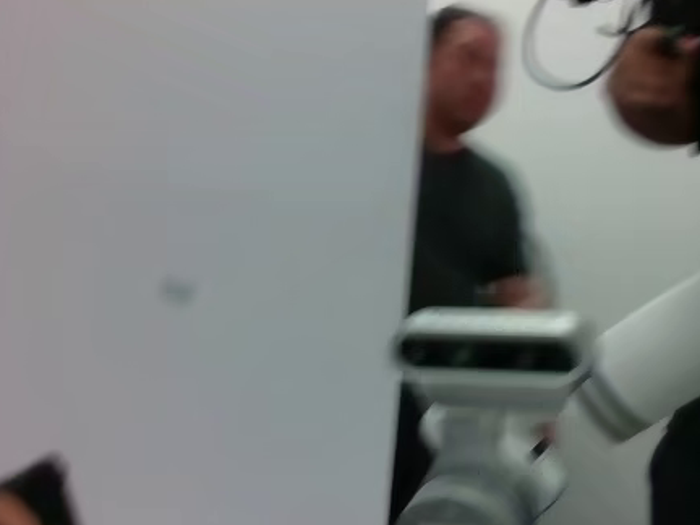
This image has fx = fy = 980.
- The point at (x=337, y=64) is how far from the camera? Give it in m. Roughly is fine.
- 0.82 metres
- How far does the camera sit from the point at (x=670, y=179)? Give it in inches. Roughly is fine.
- 76 inches
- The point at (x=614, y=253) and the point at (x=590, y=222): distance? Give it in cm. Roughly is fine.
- 8 centimetres
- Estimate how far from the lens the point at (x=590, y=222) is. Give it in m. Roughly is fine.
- 1.94 metres
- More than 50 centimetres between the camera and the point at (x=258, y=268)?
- Yes
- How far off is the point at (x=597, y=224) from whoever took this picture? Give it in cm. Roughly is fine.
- 194 centimetres
